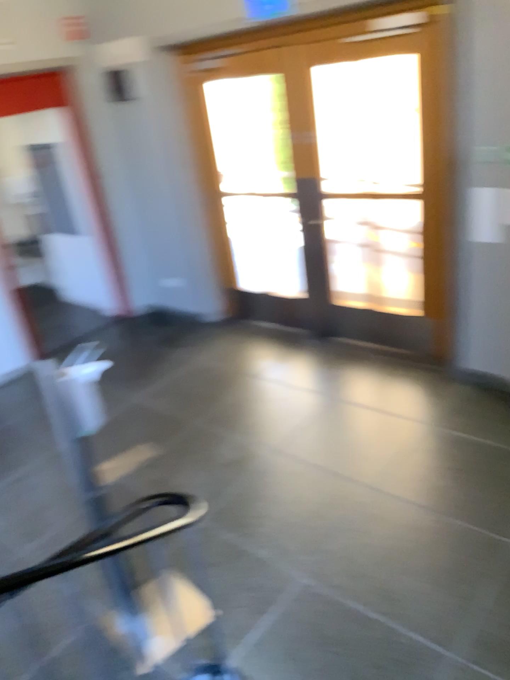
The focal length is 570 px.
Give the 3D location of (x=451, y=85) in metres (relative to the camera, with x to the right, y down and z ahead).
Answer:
(1.12, -1.41, 3.24)

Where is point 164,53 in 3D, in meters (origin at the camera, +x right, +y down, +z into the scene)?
(-0.73, -2.30, 4.70)

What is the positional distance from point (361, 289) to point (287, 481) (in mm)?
1772

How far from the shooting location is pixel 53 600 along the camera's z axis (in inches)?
103

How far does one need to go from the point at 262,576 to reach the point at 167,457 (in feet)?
3.87

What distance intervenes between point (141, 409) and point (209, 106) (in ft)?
8.12

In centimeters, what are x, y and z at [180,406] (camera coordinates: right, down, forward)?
(-53, 54, 416)

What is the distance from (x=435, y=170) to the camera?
358 cm

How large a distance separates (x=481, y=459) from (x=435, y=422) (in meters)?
0.43

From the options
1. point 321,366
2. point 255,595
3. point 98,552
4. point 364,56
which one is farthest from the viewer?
point 321,366

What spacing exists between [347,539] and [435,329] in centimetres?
180

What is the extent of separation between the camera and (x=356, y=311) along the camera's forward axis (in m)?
4.52

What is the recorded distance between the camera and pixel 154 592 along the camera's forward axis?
270 centimetres

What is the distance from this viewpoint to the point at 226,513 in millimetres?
3113

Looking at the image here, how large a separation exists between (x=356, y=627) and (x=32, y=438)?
2710 mm

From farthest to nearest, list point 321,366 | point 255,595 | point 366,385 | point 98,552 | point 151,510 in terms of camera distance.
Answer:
1. point 321,366
2. point 366,385
3. point 151,510
4. point 98,552
5. point 255,595

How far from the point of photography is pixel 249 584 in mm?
2648

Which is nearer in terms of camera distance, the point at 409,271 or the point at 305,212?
the point at 409,271

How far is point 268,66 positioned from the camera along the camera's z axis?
410 cm

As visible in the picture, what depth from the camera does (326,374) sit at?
4270mm

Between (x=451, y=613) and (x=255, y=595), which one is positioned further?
(x=255, y=595)

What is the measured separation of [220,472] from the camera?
11.2 feet

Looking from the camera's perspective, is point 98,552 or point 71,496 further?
point 71,496
